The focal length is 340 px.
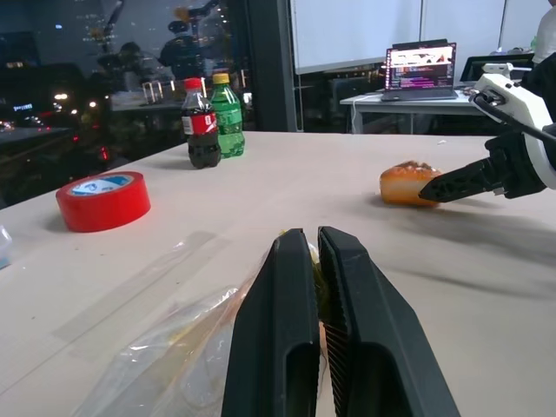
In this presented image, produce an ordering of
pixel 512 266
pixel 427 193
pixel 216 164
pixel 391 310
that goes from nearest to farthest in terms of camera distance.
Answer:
pixel 391 310 < pixel 512 266 < pixel 427 193 < pixel 216 164

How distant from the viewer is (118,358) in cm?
22.6

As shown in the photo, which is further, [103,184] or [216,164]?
[216,164]

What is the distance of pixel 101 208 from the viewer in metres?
0.415

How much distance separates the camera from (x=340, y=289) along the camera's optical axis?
0.226ft

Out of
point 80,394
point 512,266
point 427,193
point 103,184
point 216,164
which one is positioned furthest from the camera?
point 216,164

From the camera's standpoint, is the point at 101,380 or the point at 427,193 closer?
the point at 101,380

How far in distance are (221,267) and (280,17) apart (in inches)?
46.16

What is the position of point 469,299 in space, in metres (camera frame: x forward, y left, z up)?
(0.242, -0.135, -0.062)

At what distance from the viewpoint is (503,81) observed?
273mm

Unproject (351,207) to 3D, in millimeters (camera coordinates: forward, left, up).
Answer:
(402, -85, 5)

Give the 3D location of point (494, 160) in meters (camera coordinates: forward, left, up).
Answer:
(0.303, -0.192, 0.046)

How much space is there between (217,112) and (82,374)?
0.500m

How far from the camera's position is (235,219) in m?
0.411

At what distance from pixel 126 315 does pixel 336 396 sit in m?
0.242

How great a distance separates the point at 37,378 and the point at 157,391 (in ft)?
0.292

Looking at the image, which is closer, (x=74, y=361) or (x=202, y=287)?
(x=74, y=361)

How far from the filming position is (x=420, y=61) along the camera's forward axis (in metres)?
1.393

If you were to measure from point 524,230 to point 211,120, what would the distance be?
47.3 cm

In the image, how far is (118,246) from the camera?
0.379 meters

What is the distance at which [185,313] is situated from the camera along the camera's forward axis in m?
0.263

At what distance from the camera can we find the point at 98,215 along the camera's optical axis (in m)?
0.416

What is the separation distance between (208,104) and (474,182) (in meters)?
0.434
